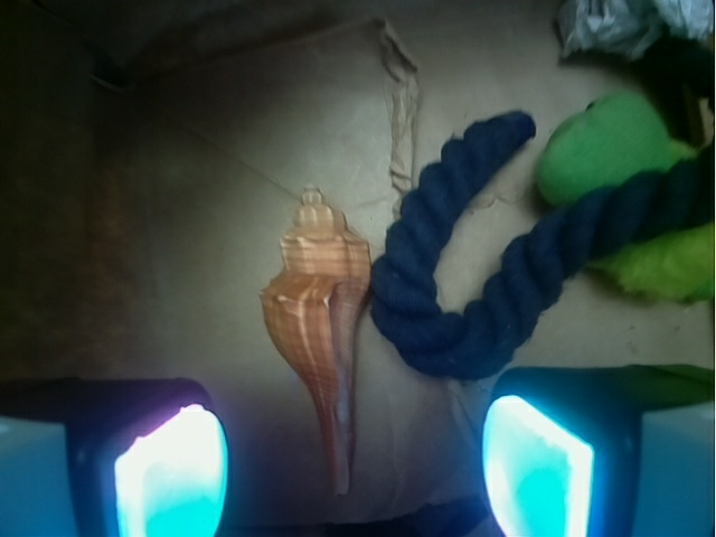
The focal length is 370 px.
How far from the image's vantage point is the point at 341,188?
0.124 m

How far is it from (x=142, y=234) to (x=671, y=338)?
0.189 m

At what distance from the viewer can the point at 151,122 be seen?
129 millimetres

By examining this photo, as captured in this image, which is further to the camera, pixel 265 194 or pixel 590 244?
pixel 265 194

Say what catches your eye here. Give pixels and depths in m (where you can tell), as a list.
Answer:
- dark navy rope (480,302)
- orange-tan spiral shell (318,318): 0.104 m
- green soft toy (610,156): 0.090 m

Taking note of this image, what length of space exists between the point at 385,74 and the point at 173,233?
3.64 inches

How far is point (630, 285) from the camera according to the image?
4.11 inches

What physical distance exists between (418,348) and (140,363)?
9.4 cm

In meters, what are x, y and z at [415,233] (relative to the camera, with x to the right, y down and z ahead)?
(0.022, -0.012, 0.109)

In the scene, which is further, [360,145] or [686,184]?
[360,145]

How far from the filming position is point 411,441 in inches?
4.61

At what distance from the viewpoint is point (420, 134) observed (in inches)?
4.97

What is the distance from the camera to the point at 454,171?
0.111 m

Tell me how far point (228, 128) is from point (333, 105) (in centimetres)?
3.8

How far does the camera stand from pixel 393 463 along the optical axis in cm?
11.6

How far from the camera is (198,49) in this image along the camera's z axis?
4.86 inches

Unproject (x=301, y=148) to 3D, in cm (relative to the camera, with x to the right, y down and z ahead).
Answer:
(-1.3, -4.3, 12.7)
